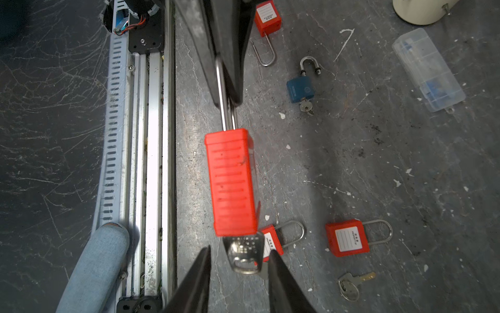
To get to the spot where the loose key at x=351, y=283 is, the silver key at x=245, y=254 should go, by the camera's axes, 15.9 centimetres right, 12.5 centimetres down and 16.4 centimetres forward.
the depth move for the shackle to reach the blue padlock, relative to the camera, is farther
Since the shackle won't move, the loose key at x=351, y=283 must go to the left in the image to meet it.
The blue padlock is placed, relative to the shackle, to the right in this shot.
Vertical direction of the silver key at x=245, y=254 from the blue padlock in the frame: down
Sliding the silver key at x=245, y=254 over to the shackle would move it in the image in this vertical direction: up.
